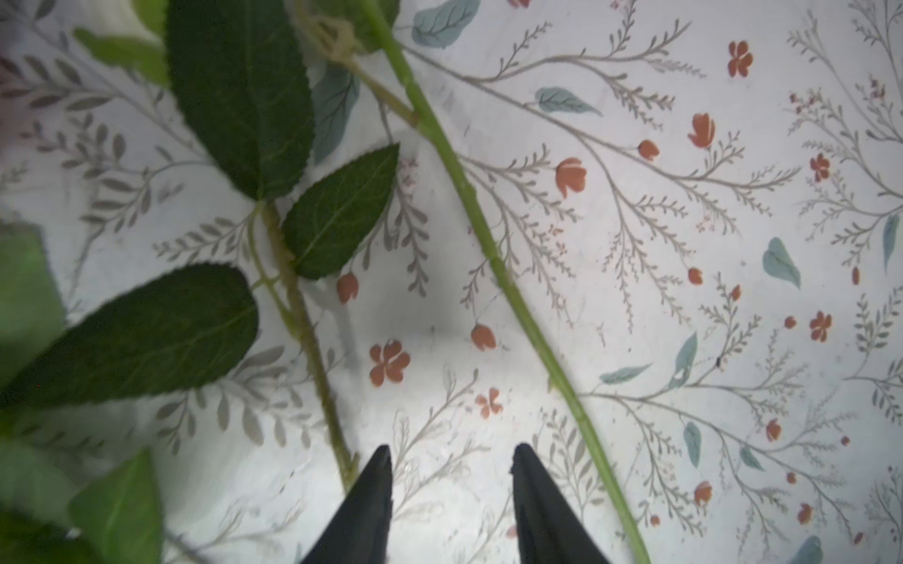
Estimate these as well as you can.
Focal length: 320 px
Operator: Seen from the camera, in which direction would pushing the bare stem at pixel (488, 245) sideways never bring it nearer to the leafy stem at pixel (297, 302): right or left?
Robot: right
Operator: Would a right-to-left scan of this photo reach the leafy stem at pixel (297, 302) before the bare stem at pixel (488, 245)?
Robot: no
